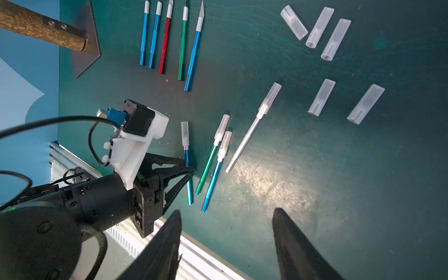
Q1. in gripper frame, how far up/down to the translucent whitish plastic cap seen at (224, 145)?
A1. 1.6 inches down

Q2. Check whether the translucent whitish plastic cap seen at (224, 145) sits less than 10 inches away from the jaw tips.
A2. yes

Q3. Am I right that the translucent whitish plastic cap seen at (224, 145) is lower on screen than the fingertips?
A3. no

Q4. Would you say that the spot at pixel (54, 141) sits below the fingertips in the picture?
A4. no

